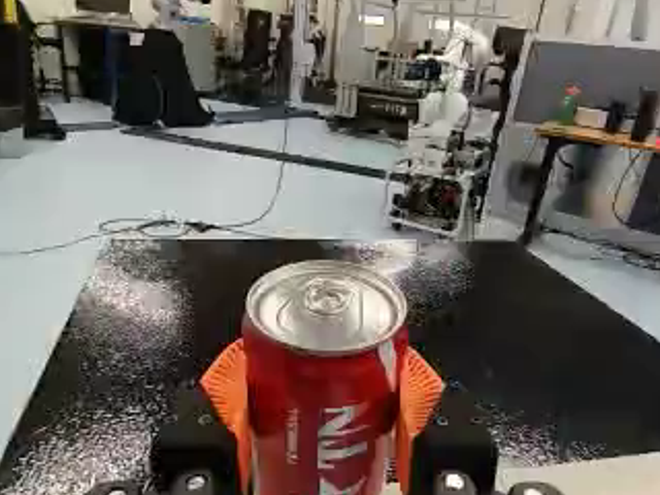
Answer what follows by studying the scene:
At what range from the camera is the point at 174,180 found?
3.713 meters

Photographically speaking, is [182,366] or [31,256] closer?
[182,366]

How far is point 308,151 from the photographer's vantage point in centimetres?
517.2

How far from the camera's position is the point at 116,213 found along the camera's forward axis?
114.69 inches

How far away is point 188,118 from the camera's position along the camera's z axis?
5.781 m

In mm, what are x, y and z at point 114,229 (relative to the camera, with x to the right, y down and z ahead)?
(-1152, -86, 2667)

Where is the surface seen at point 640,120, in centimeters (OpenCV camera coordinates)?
(166.6, -67.3, 269.8)

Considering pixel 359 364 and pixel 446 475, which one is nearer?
pixel 446 475

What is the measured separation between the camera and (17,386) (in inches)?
56.56

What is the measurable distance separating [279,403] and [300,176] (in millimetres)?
4063

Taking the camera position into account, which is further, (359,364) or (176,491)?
(359,364)

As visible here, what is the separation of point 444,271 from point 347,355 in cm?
37.5

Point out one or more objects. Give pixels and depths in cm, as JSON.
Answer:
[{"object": "red drink can", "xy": [326, 417], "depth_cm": 17.0}]

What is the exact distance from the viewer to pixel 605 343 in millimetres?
405

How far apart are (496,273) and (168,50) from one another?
5.695 m

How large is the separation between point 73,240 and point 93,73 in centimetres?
527.1

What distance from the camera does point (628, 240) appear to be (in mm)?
3178

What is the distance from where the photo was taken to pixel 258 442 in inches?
7.26
